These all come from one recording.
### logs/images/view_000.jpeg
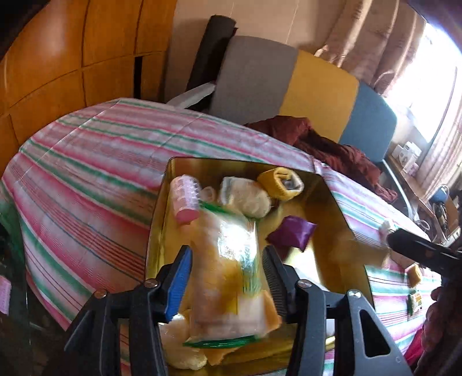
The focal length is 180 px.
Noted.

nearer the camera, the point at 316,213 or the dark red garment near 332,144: the point at 316,213
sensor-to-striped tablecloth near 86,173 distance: 10.4 inches
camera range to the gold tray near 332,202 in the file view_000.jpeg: 10.6 inches
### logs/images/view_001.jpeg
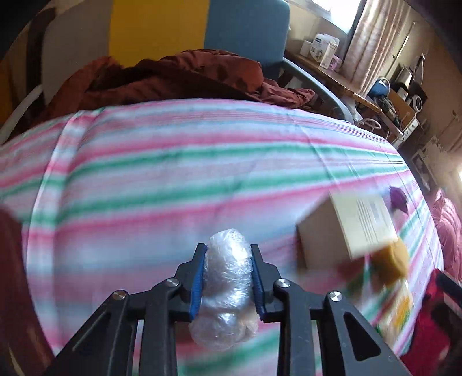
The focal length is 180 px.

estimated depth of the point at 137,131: 6.8 inches
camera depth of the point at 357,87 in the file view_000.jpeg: 24.8 inches
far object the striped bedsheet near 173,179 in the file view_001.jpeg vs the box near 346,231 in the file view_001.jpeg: the striped bedsheet
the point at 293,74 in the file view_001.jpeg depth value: 22.9 inches
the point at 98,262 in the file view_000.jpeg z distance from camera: 7.0 inches
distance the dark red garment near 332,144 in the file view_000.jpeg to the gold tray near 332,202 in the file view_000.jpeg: 15.6 inches
